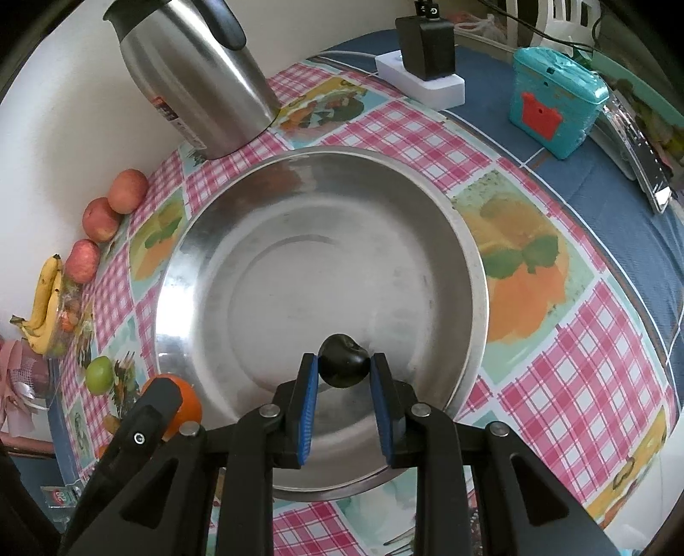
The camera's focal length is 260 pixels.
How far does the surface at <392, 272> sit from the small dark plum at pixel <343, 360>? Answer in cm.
About 7.1cm
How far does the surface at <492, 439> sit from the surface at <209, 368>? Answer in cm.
About 19.1cm
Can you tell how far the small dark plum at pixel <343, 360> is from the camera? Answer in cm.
About 11.9cm
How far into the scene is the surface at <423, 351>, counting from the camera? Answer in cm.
About 14.4cm
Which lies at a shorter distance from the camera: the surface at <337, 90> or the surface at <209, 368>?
The surface at <209, 368>
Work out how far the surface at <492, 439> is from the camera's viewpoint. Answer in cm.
About 6.1cm
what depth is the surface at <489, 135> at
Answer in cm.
About 17.5cm
